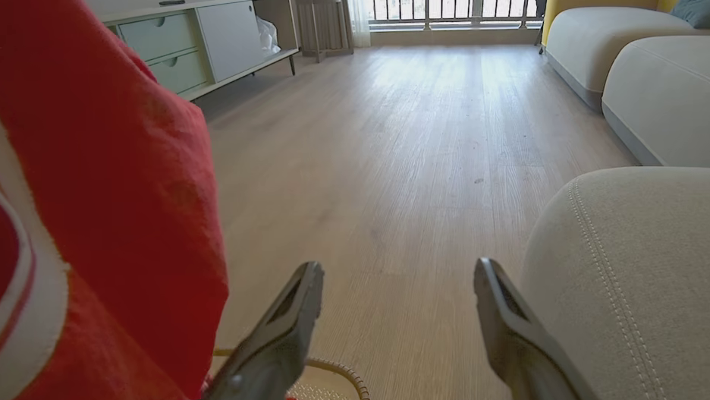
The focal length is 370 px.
depth of the low cabinet near (205, 41) - 5.4 feet.
Distance (the seat near (707, 303), the low cabinet near (205, 41)) - 6.0 feet.
distance from camera to the seat near (707, 303) - 0.8 feet.
which nearer point (560, 123) vs point (472, 61) - Point (560, 123).
